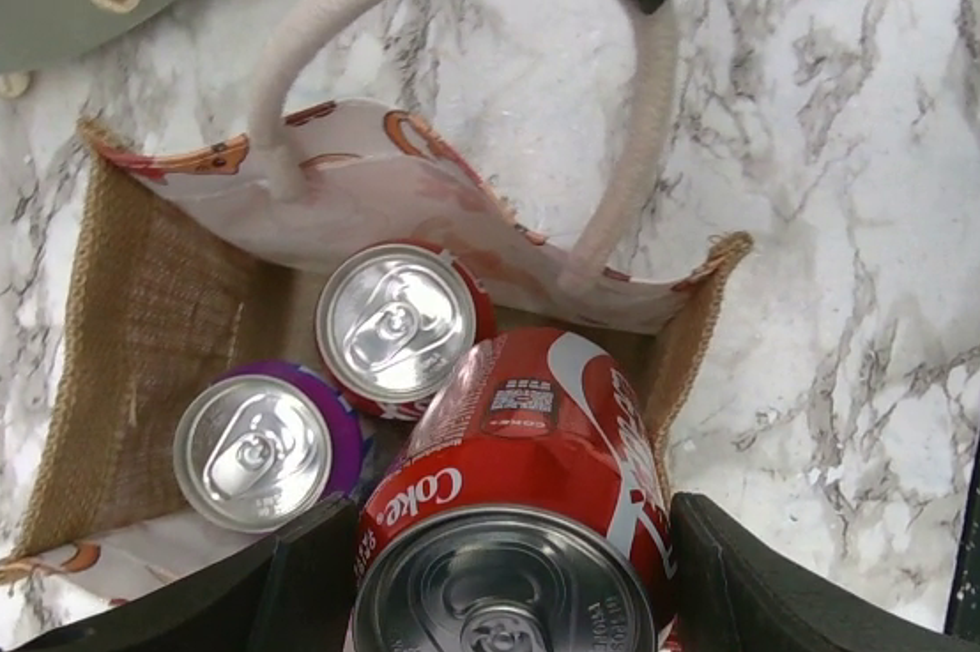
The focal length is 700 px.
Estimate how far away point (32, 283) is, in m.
0.344
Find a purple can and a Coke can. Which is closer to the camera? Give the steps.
Purple can: pixel (269, 440), depth ≈ 23.6 cm
Coke can: pixel (513, 564), depth ≈ 11.7 cm
Compare the depths: 11.7 < 23.6
Answer: Coke can
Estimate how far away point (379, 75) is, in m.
0.348
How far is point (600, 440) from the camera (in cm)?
13.5
